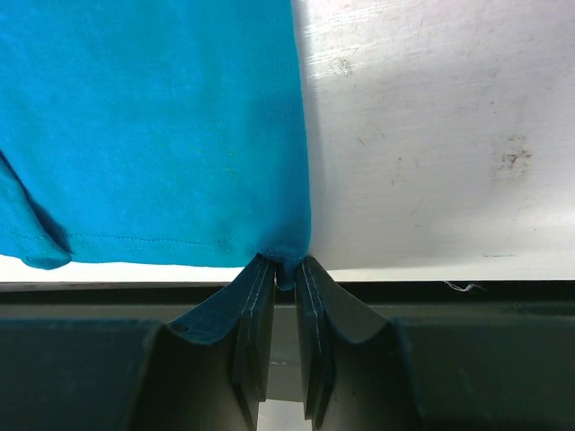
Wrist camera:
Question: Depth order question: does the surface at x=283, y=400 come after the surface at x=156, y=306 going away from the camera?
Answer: yes

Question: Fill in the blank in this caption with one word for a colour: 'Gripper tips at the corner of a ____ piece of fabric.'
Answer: Blue

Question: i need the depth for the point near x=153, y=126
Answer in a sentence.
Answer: The depth of the point near x=153, y=126 is 0.113 metres.

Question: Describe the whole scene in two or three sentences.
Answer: A bright blue piece of fabric with a stitched hem lies on a white, scuffed surface, with part of it folded at the left. Two black gripper fingers reach up from the bottom of the photo and meet at the fabric's lower right corner. A dark strip runs along the edge of the white surface, with a greyish area below it.

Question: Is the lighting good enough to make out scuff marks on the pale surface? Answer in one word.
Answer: Yes

